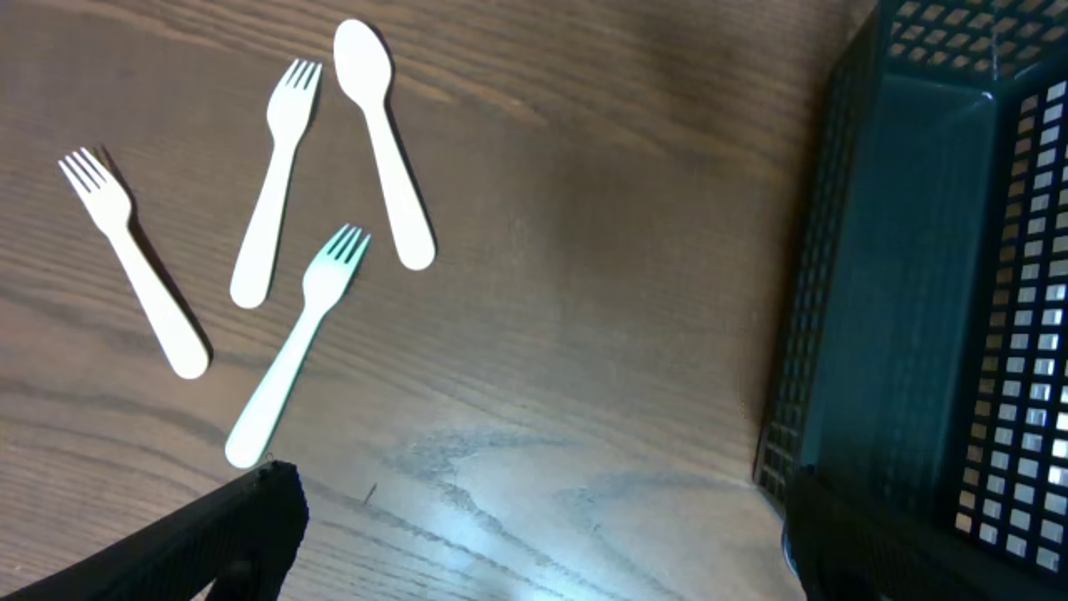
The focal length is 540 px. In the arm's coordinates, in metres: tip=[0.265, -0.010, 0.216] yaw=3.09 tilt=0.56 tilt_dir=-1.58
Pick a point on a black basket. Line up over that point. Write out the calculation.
Black basket: pixel (918, 403)
Going straight down, the gripper lands at: (545, 397)
Gap right in the image ≈ 0.213 m
Gap up in the image ≈ -0.002 m
Image right, in the arm's axes = (cos(yaw), sin(yaw)) = (cos(3.09), sin(3.09)) = (-0.999, 0.052)
Image up, in the arm's axes = (-sin(yaw), cos(yaw)) = (-0.052, -0.999)
Move = gap right × image right + gap up × image up = 0.213 × (-0.999, 0.052) + (-0.002) × (-0.052, -0.999) = (-0.213, 0.013) m
Goal = tip + move = (0.265, -0.010) + (-0.213, 0.013) = (0.052, 0.003) m
Length of the move = √((-0.213)² + 0.013²) = 0.213 m
Lined up before moving (within 0.02 m)? 0.213 ≥ 0.02, so no
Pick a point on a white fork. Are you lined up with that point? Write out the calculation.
White fork: pixel (97, 189)
Going straight down, the gripper lands at: (545, 397)
Gap right in the image ≈ -0.285 m
Gap up in the image ≈ 0.126 m
Image right, in the arm's axes = (cos(yaw), sin(yaw)) = (cos(3.09), sin(3.09)) = (-0.999, 0.052)
Image up, in the arm's axes = (-sin(yaw), cos(yaw)) = (-0.052, -0.999)
Move = gap right × image right + gap up × image up = -0.285 × (-0.999, 0.052) + 0.126 × (-0.052, -0.999) = (0.278, -0.141) m
Goal = tip + move = (0.265, -0.010) + (0.278, -0.141) = (0.543, -0.151) m
Length of the move = √(0.278² + (-0.141)²) = 0.312 m
Lined up (within 0.02 m)? 0.312 ≥ 0.02, so no
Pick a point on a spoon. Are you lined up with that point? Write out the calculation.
Spoon: pixel (361, 59)
Going straight down, the gripper lands at: (545, 397)
Gap right in the image ≈ -0.117 m
Gap up in the image ≈ 0.207 m
Image right, in the arm's axes = (cos(yaw), sin(yaw)) = (cos(3.09), sin(3.09)) = (-0.999, 0.052)
Image up, in the arm's axes = (-sin(yaw), cos(yaw)) = (-0.052, -0.999)
Move = gap right × image right + gap up × image up = -0.117 × (-0.999, 0.052) + 0.207 × (-0.052, -0.999) = (0.106, -0.213) m
Goal = tip + move = (0.265, -0.010) + (0.106, -0.213) = (0.371, -0.223) m
Length of the move = √(0.106² + (-0.213)²) = 0.238 m
Lined up (within 0.02 m)? 0.238 ≥ 0.02, so no
